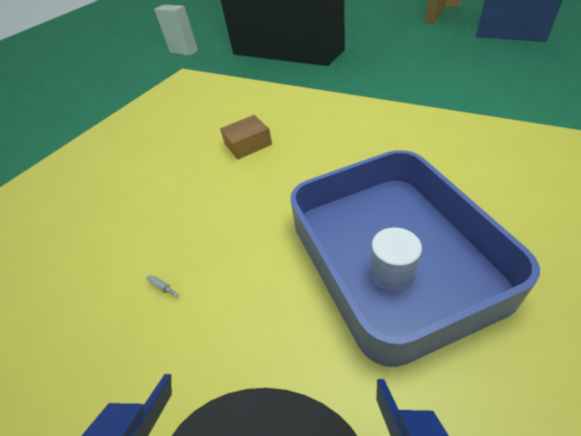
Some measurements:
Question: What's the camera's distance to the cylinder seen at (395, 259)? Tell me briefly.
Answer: It's 244 millimetres away.

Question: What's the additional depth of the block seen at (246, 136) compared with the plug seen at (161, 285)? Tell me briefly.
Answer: It's 112 millimetres deeper.

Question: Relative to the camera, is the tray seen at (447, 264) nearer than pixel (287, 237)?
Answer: yep

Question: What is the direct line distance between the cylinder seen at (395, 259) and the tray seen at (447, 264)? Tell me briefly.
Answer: About 63 millimetres.

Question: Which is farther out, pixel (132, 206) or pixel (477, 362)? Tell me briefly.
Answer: Pixel (132, 206) is the farther one.

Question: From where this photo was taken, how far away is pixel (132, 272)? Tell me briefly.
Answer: Maybe 317 millimetres.

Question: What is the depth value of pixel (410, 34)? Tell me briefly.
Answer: The depth is 2460 millimetres.

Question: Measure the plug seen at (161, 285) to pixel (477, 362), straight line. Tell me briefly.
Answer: roughly 244 millimetres

